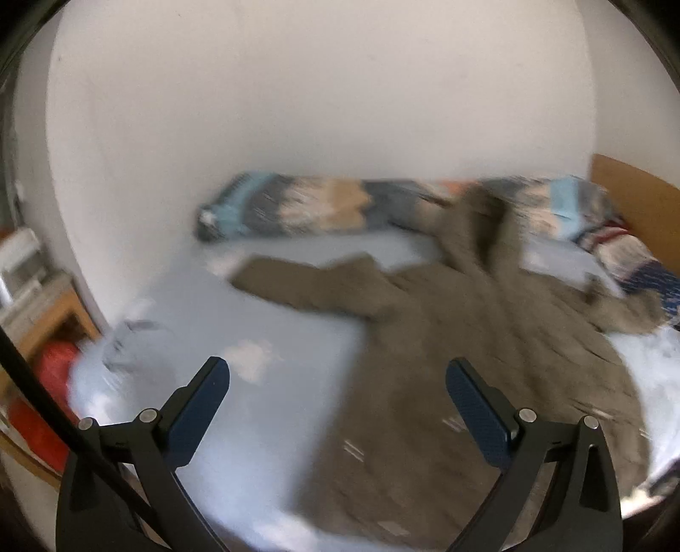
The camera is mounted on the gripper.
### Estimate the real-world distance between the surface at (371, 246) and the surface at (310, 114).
31.9 in

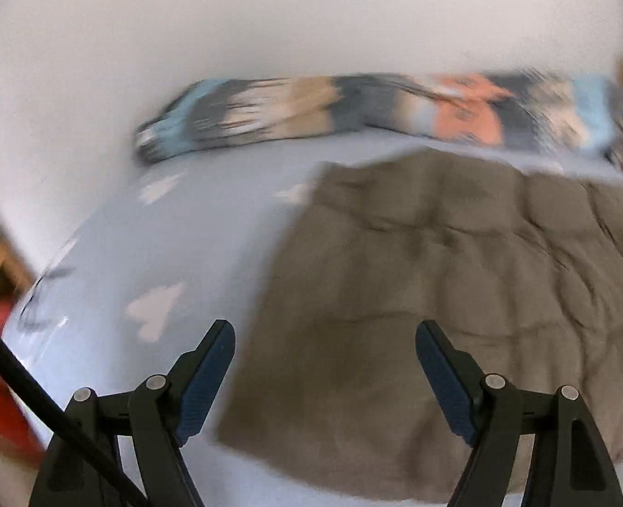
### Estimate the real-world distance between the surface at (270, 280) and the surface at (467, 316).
5.3 in

